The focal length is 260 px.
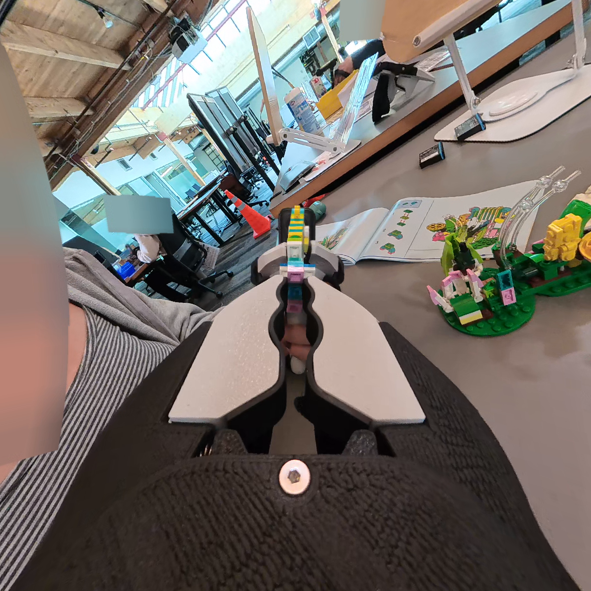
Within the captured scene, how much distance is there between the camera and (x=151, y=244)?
8.178ft

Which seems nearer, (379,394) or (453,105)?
(379,394)

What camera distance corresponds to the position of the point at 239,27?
487.4 centimetres

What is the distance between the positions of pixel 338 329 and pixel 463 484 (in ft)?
0.167

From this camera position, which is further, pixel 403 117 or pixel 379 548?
pixel 403 117

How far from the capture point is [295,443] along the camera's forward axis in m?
0.241

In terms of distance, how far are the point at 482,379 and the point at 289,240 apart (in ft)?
0.563

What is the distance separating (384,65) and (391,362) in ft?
2.820

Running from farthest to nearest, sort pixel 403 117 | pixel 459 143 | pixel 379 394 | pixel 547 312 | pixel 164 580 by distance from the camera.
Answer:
pixel 403 117 → pixel 459 143 → pixel 547 312 → pixel 379 394 → pixel 164 580

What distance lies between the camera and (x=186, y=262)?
8.859 feet

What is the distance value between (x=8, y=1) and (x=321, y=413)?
4358mm

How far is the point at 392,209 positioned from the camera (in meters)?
0.401

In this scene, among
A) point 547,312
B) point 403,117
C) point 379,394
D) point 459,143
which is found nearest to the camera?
point 379,394

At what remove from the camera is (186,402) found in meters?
0.068

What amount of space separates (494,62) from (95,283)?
0.835 metres

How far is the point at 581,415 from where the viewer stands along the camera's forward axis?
0.148 m

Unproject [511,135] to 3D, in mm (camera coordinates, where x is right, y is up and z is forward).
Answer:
(311, 231, 375)

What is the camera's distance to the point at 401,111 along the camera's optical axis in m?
0.655

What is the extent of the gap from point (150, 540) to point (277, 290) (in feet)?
0.272

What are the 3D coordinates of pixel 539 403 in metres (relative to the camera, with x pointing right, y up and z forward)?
(0.151, -0.067, 0.162)

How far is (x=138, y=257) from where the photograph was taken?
2.601m

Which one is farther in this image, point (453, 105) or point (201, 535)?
point (453, 105)

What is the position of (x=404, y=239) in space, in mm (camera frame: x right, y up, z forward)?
(144, 74, 346)
